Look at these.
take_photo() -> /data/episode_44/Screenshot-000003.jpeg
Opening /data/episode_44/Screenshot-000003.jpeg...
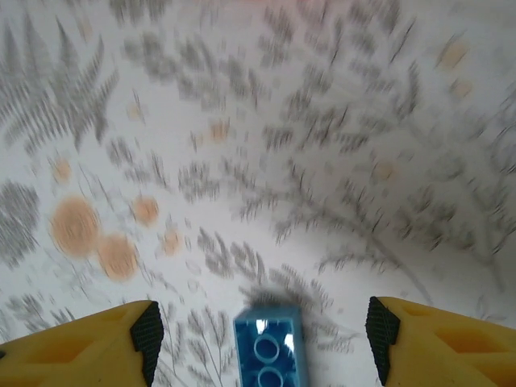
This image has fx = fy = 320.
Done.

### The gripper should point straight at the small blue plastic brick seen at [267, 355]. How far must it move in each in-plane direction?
Right: 0.003 m and down: 0.069 m.

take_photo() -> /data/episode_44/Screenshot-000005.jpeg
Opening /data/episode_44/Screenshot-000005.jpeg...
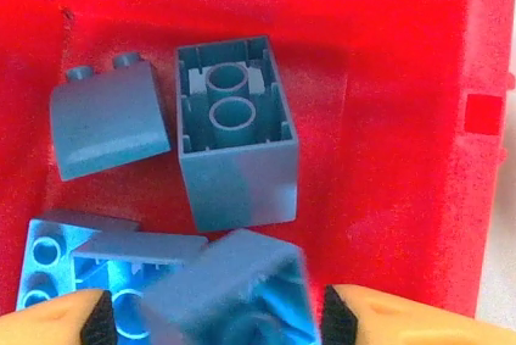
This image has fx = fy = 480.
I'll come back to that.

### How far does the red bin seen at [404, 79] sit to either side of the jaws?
Right: 0.045 m.

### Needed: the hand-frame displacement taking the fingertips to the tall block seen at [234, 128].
Right: 0.005 m, up: 0.017 m and forward: 0.047 m.

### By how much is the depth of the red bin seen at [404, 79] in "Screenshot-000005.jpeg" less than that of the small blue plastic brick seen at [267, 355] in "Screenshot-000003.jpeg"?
0.045 m.

